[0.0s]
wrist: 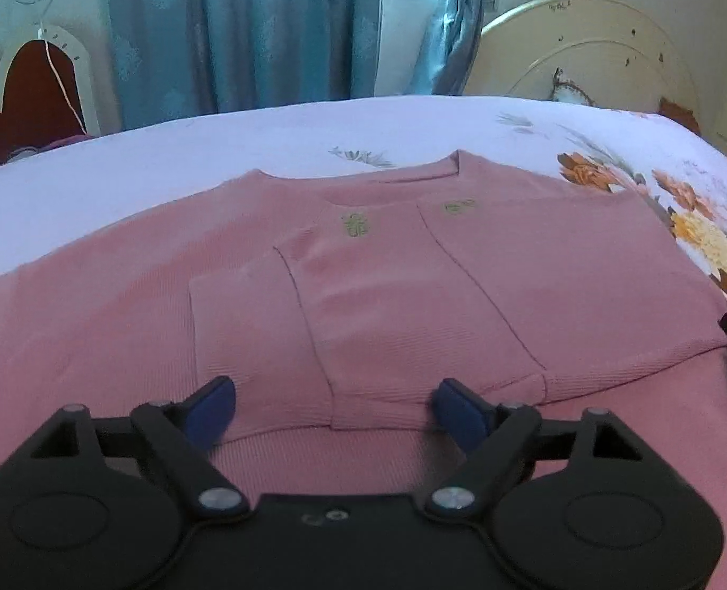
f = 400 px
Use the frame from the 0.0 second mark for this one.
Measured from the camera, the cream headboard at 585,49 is 117.7 cm away.
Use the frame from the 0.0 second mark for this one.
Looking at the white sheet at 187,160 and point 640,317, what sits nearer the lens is point 640,317.
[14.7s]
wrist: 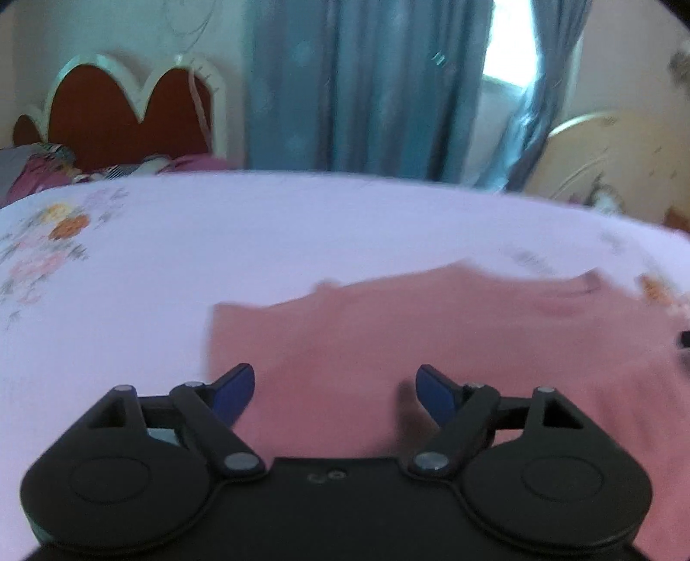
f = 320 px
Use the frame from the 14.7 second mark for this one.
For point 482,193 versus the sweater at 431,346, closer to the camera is the sweater at 431,346.
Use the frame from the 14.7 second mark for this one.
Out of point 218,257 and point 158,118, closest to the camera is point 218,257.
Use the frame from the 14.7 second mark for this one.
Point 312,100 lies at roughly 101.5 cm from the camera.
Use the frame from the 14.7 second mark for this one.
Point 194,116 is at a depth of 105.0 cm.
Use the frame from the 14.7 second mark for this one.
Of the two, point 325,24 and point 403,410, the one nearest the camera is point 403,410.
